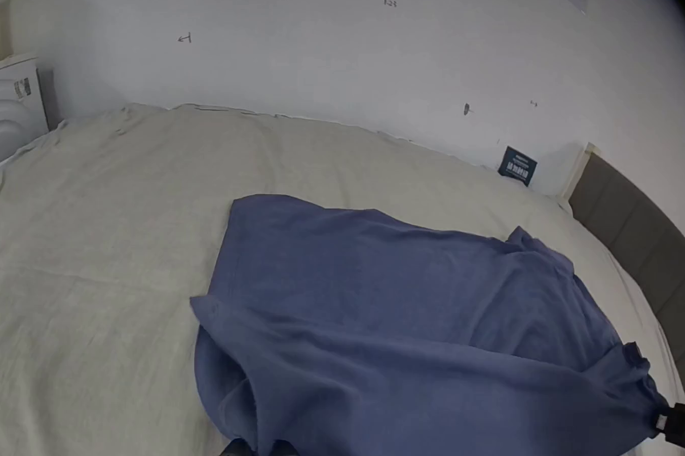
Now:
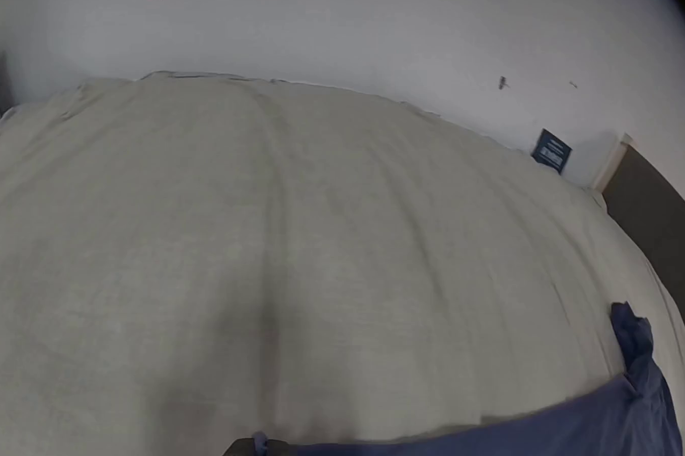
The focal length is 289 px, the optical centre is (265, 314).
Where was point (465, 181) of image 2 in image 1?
[399, 181]
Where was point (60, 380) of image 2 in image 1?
[162, 245]
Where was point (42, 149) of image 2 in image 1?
[114, 152]
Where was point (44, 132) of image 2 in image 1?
[108, 142]
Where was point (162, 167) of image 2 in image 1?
[206, 169]
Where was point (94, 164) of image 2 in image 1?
[161, 165]
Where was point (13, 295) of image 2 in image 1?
[127, 218]
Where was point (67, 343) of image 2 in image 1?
[165, 233]
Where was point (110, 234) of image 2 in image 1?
[182, 196]
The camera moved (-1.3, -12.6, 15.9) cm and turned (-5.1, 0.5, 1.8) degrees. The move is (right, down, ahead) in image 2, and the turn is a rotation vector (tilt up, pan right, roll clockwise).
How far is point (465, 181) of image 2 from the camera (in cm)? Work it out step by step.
Match in image 1: (399, 181)
Lens distortion: too large to triangulate
Estimated depth ≈ 27.1 cm
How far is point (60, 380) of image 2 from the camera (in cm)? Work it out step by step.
Match in image 1: (162, 245)
Lens distortion: too large to triangulate
Estimated depth ≈ 11.6 cm
